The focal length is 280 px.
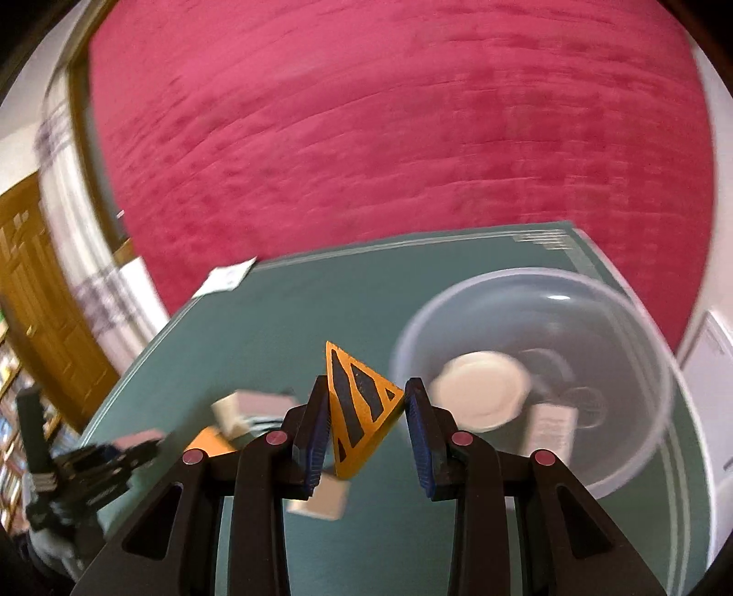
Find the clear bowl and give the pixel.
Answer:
(504, 277)

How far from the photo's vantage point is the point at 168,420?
0.856ft

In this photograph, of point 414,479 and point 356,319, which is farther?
point 356,319

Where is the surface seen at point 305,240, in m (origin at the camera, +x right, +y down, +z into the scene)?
(-0.125, -0.142, 0.552)

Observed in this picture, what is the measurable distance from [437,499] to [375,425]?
40mm

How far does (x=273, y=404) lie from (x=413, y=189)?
399 millimetres

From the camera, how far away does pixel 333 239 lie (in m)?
0.54

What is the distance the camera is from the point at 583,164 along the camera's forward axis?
327 mm

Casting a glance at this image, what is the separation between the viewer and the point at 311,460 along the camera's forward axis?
7.1 cm

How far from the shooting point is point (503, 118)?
334 millimetres

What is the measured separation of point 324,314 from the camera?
1.157 ft

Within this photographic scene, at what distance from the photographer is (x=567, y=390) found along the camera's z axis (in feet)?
0.55

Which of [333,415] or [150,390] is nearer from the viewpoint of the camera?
[333,415]

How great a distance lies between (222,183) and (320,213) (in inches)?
9.84

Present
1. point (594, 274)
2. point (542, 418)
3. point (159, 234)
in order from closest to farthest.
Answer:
point (542, 418) → point (594, 274) → point (159, 234)

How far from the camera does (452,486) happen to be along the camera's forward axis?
0.06 metres

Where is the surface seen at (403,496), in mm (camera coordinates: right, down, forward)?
(24, 120, 153)

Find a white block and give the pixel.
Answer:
(552,422)

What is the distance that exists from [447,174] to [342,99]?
222mm
